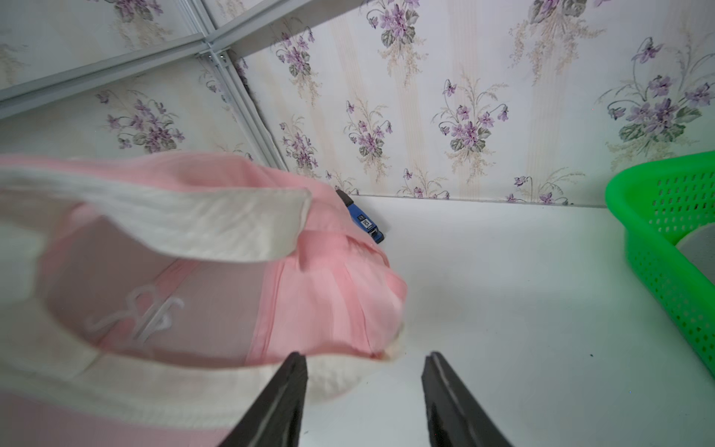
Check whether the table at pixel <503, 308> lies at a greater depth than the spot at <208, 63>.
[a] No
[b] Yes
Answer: a
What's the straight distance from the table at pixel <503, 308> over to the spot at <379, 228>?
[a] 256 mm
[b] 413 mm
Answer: a
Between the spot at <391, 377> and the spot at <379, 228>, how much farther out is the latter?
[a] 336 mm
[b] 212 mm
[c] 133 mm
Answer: b
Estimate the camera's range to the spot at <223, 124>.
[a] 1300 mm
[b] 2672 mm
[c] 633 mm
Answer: c
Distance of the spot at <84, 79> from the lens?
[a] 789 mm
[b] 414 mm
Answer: b
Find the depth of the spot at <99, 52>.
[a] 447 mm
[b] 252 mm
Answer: a
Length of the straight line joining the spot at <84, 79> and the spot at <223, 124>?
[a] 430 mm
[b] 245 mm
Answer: b
